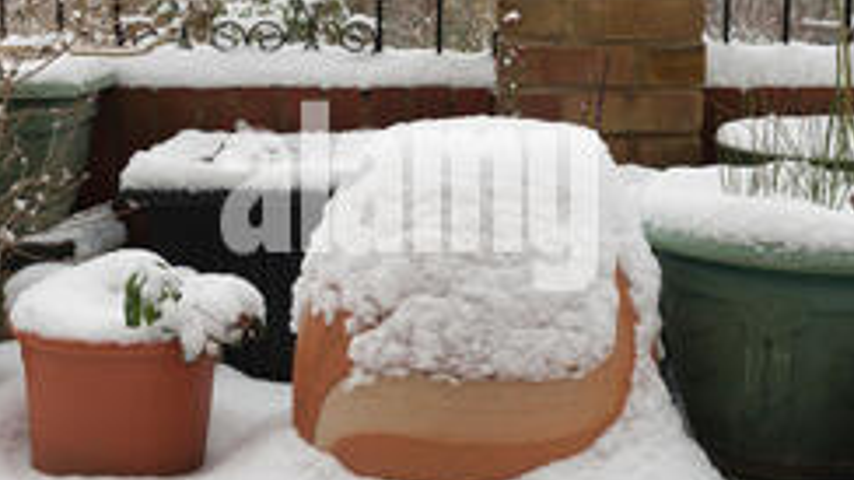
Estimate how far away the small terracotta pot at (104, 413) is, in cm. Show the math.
Edges: (24, 399), (213, 399)
Physical size ≈ 37.7 cm
Size in the image = 213 − 24 = 189 px
Focal length ≈ 1270 px
Distance from the camera = focal length × physical size / size in the image = 1270 × 37.7 / 189 = 253.3 cm
